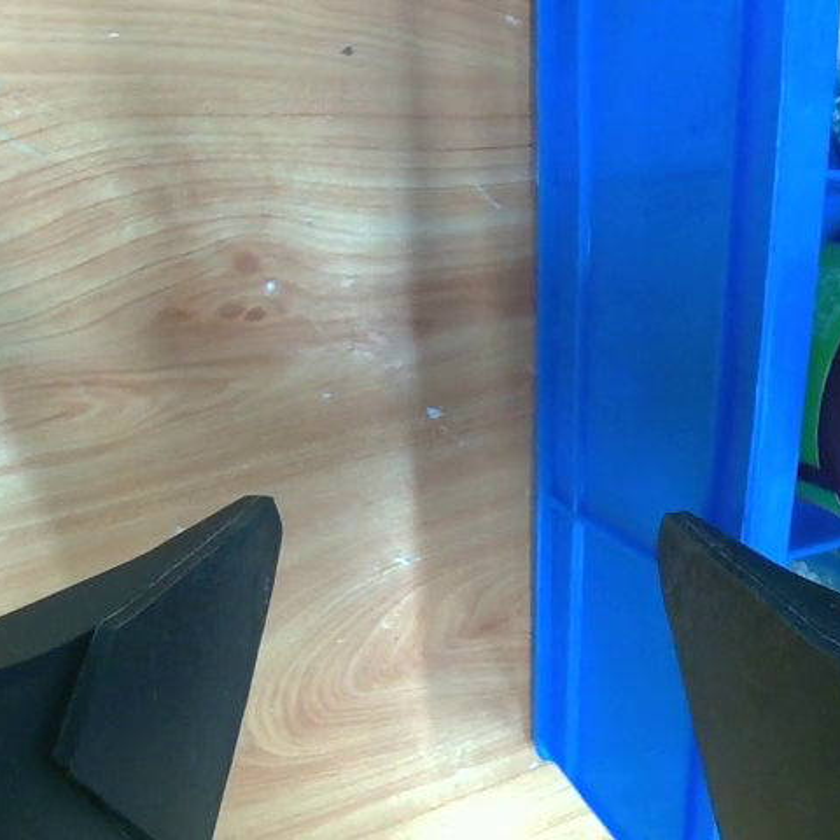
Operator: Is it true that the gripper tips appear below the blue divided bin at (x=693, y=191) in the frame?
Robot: yes
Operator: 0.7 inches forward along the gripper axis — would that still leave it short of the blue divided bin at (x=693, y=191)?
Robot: yes
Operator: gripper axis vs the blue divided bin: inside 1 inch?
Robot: no
